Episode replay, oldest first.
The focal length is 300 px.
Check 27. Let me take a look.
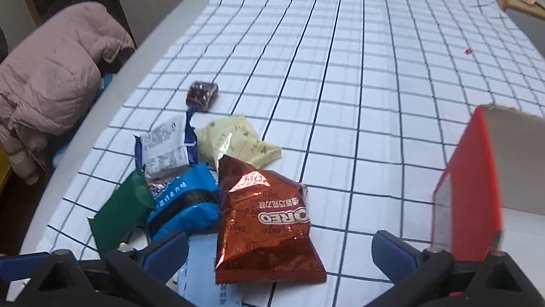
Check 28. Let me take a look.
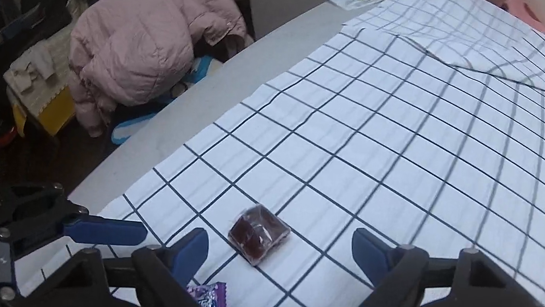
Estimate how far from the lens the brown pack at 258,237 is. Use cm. It's 19.2 cm away.
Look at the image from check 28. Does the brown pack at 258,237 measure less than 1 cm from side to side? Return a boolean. false
